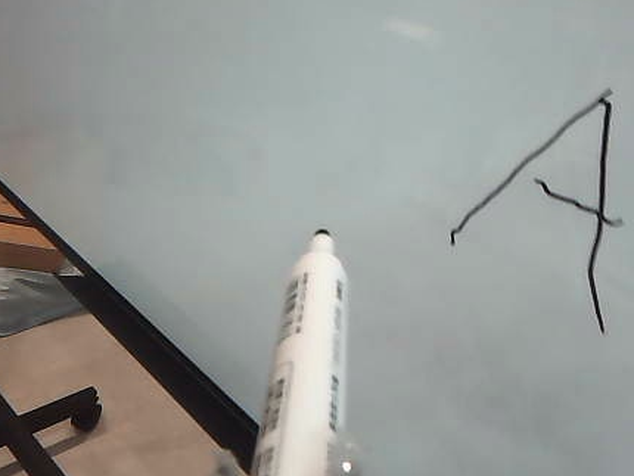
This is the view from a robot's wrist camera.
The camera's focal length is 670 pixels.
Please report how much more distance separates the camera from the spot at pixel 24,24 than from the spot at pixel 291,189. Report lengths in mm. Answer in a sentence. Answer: I'd say 255 mm.
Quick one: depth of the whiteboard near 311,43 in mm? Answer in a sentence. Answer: It's roughly 445 mm from the lens.
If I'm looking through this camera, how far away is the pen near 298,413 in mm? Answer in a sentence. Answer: I'd estimate 118 mm.
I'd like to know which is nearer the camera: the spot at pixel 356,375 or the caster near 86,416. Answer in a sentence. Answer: The closer one is the spot at pixel 356,375.
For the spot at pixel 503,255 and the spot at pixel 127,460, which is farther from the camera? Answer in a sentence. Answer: It would be the spot at pixel 127,460.
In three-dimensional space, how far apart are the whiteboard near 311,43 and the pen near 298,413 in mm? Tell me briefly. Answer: 364 mm or so.
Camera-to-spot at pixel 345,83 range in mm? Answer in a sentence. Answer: The depth is 431 mm.
